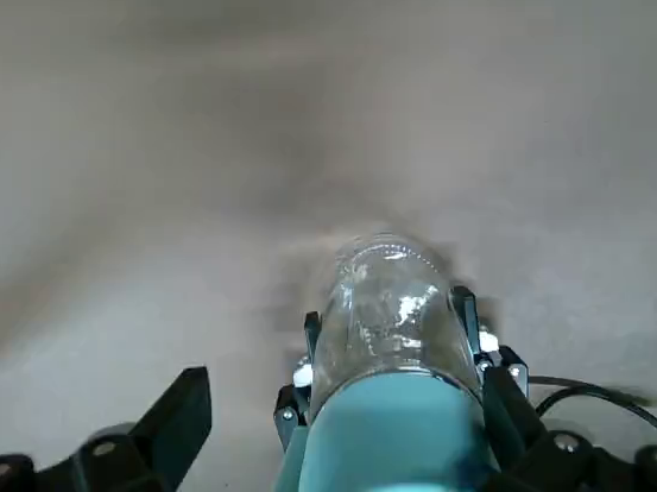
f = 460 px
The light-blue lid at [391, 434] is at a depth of 14cm.
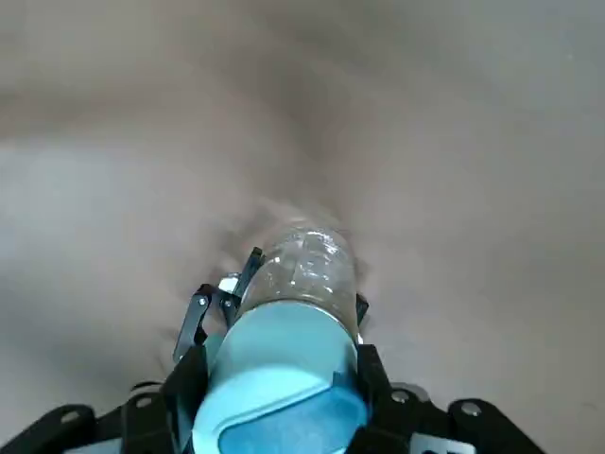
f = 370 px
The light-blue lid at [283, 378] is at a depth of 12cm.
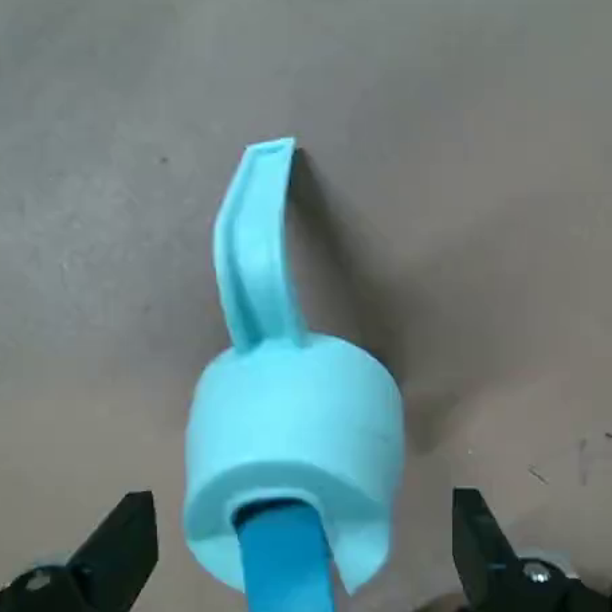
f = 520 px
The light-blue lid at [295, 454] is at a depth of 12cm.
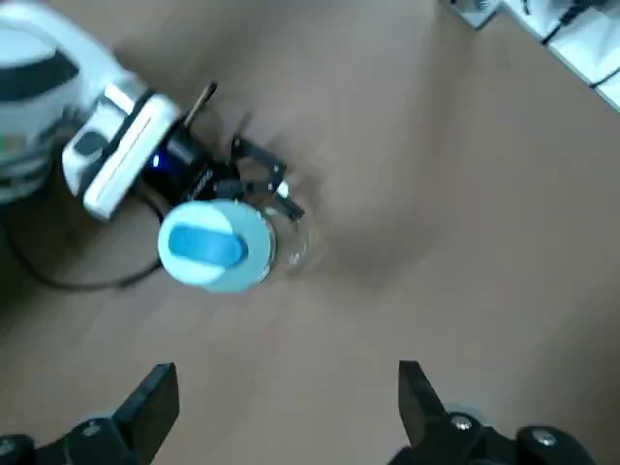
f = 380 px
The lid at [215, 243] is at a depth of 23cm.
